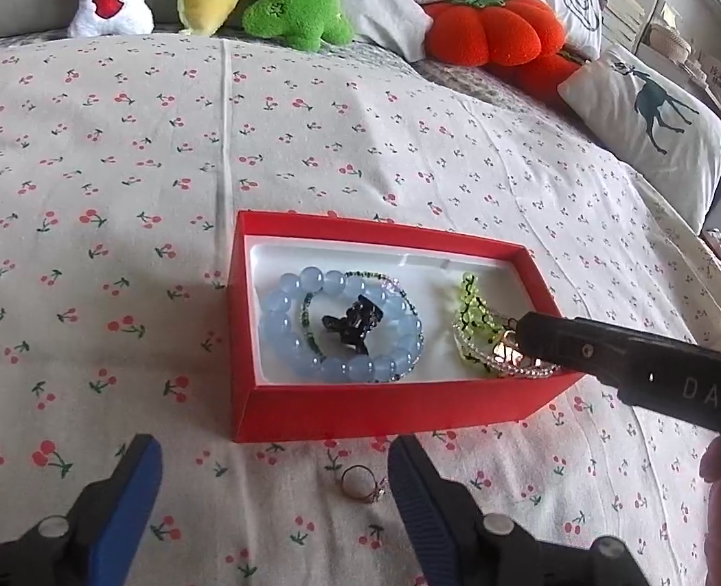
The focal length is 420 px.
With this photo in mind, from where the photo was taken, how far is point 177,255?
22.1 cm

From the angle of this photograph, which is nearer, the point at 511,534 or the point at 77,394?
the point at 511,534

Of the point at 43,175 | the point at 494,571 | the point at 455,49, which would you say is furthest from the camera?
the point at 455,49

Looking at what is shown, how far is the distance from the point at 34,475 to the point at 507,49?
88.8 cm

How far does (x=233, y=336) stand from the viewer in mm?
190

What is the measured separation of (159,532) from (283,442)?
0.229 ft

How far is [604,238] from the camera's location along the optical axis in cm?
46.3

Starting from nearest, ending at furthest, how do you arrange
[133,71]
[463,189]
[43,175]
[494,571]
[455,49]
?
[494,571], [43,175], [133,71], [463,189], [455,49]

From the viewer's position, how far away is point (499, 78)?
786 millimetres

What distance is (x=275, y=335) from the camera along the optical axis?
0.556 feet

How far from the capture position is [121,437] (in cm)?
14.7

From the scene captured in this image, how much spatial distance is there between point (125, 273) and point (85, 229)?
0.148ft

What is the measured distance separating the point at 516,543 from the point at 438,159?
1.242ft

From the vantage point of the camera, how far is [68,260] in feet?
0.638

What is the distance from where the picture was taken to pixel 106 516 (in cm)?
6.3

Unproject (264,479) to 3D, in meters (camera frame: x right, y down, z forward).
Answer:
(-0.039, 0.079, 0.165)

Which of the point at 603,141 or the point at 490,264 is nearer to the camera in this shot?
the point at 490,264

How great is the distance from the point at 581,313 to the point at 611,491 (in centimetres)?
15.2

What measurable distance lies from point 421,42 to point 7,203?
0.763m

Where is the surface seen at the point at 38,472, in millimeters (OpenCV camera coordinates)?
(-126, 71, 121)

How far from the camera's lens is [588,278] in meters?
0.383

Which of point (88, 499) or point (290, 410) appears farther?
point (290, 410)

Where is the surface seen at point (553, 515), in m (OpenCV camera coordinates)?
(0.116, 0.118, 0.196)
